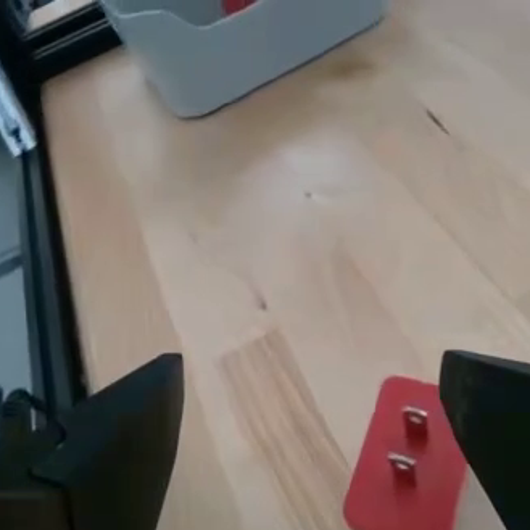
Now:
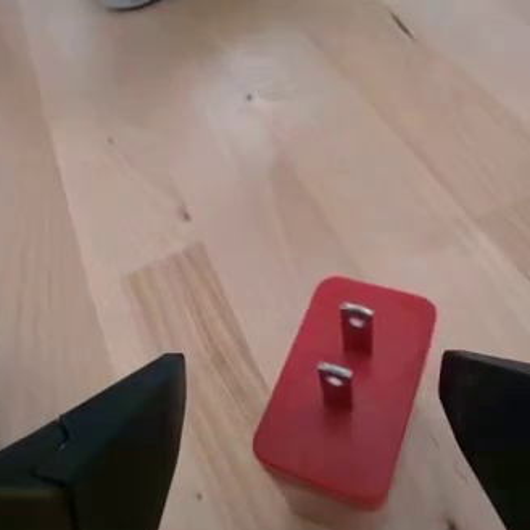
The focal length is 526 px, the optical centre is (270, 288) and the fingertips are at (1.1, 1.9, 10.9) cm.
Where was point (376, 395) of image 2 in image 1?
[433, 473]
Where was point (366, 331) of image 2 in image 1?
[423, 425]
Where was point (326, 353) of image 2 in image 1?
[393, 441]
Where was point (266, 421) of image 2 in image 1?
[350, 493]
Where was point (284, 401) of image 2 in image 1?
[363, 478]
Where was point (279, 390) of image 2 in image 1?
[359, 469]
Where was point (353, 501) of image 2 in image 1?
out of view
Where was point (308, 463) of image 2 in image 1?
[383, 525]
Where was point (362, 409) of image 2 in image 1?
[423, 486]
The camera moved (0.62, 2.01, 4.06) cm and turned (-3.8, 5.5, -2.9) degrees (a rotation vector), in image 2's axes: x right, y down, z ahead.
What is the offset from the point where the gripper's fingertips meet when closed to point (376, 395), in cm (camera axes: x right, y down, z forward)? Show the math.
In image 1: (433, 473)
Lens distortion: small
Without the rotation = (433, 473) rotated by (3.8, -5.5, 2.9) degrees = (368, 437)
Disparity in y = 437 − 395 = 42 px
Pixels from centre = 437 − 288 = 149 px
Depth = (focal length × move down − pixels from centre × move ahead) / disparity = (526 × 2.01 − 149 × 4.06) / 42 = (1057.26 − 604.94) / 42 = 452.32 / 42 = 10.8 cm
Right of the camera = (x − centre x) × depth / focal length = (376 − 270) × 10.8 / 526 = 2.2 cm
Down from the camera = (y − centre y) × depth / focal length = (395 − 288) × 10.8 / 526 = 2.2 cm
From the fingertips = (right, down, depth) − fingertips = (2.2, 2.2, 10.8) − (1.1, 1.9, 10.9) = (1.1, 0.3, -0.1) cm
Would closing now pinch that exact spot? yes
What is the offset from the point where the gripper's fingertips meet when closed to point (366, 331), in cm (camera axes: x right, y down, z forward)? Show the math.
In image 1: (423, 425)
Lens distortion: small
Without the rotation = (423, 425) rotated by (3.8, -5.5, 2.9) degrees = (362, 392)
Disparity in y = 392 − 331 = 61 px
Pixels from centre = 392 − 288 = 104 px
Depth = (focal length × move down − pixels from centre × move ahead) / disparity = (526 × 2.01 − 104 × 4.06) / 61 = (1057.26 − 422.24) / 61 = 635.02 / 61 = 10.4 cm
Right of the camera = (x − centre x) × depth / focal length = (366 − 270) × 10.4 / 526 = 1.9 cm
Down from the camera = (y − centre y) × depth / focal length = (331 − 288) × 10.4 / 526 = 0.9 cm
From the fingertips = (right, down, depth) − fingertips = (1.9, 0.9, 10.4) − (1.1, 1.9, 10.9) = (0.8, -1.0, -0.5) cm
Would closing now pinch that exact spot? maybe
